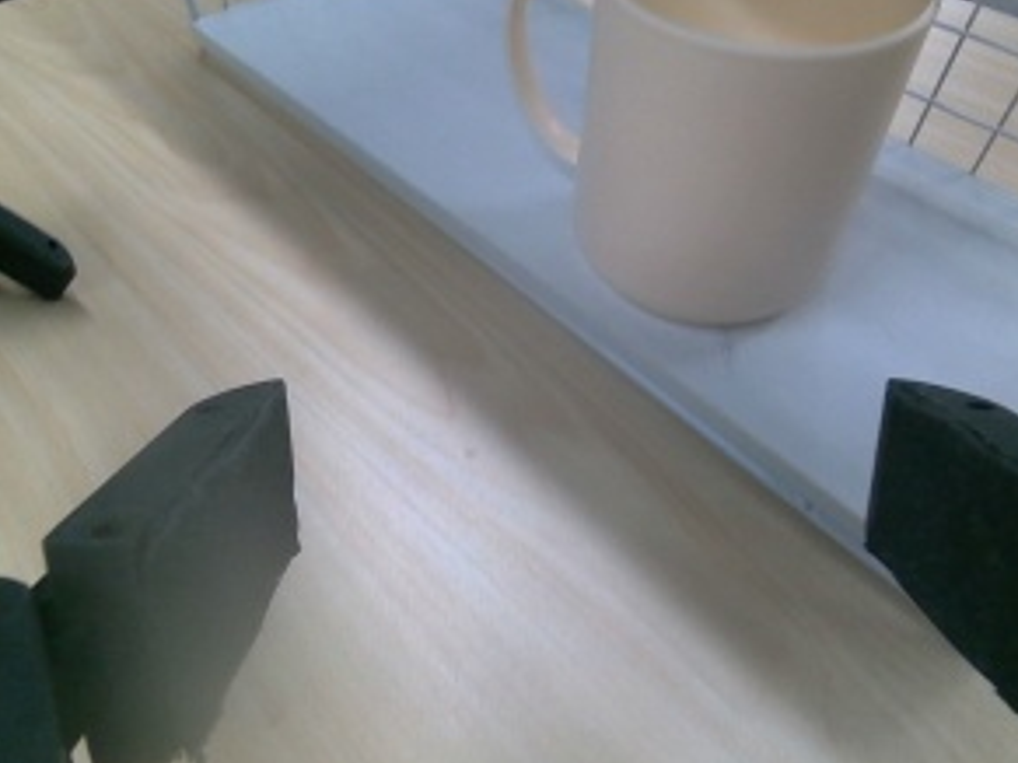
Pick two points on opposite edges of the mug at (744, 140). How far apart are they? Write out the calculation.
Real span ~ 10.1 cm
Edges: (540, 140), (883, 140)
Span in the image = 883 - 540 = 343 px
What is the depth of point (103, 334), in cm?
25.3
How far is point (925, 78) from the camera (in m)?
0.334
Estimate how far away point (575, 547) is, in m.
0.205
